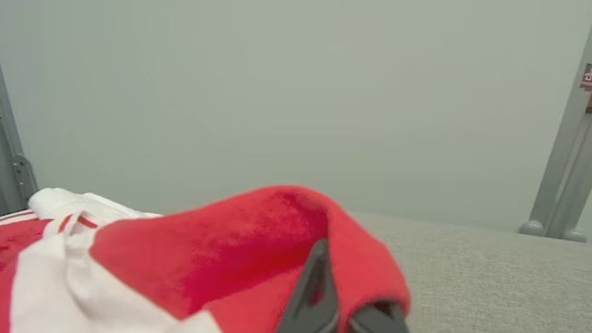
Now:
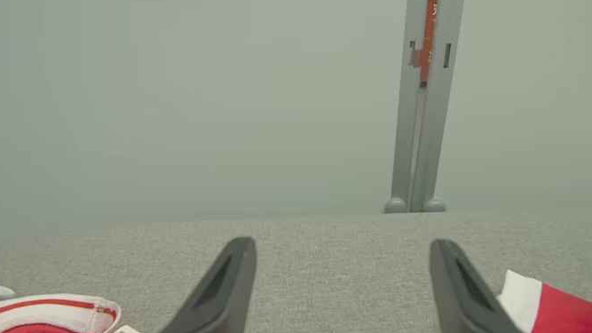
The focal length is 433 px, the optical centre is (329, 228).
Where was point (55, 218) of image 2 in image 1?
[206, 186]
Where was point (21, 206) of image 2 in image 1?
[180, 171]
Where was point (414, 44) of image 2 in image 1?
[591, 67]
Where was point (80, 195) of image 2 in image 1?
[232, 169]
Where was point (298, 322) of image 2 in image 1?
[479, 330]
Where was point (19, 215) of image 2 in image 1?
[177, 178]
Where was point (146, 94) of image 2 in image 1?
[312, 85]
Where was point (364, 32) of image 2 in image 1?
[539, 49]
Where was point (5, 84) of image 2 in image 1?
[191, 61]
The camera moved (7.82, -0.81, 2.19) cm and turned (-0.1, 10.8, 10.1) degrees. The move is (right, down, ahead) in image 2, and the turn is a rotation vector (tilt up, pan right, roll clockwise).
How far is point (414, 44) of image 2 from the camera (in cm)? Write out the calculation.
Match in image 1: (591, 67)
Lens distortion: small
With the camera's turn undone = (591, 67) rotated by (0.1, -10.8, -10.1) degrees = (462, 46)
Disparity in x = 462 - 414 = 48 px
Pixels from centre = 462 - 329 = 133 px
Depth = (focal length * move right - pixels from centre * move ahead) / disparity = (433 * 7.82 - 133 * 2.19) / 48 = (3386.06 - 291.27) / 48 = 3094.79 / 48 = 64.5 cm
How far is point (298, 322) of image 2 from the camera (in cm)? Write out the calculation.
Match in image 1: (479, 330)
Lens distortion: small
With the camera's turn undone = (479, 330) rotated by (0.1, -10.8, -10.1) degrees = (407, 305)
Disparity in x = 407 - 298 = 109 px
Pixels from centre = 407 - 329 = 78 px
Depth = (focal length * move right - pixels from centre * move ahead) / disparity = (433 * 7.82 - 78 * 2.19) / 109 = (3386.06 - 170.82) / 109 = 3215.24 / 109 = 29.5 cm
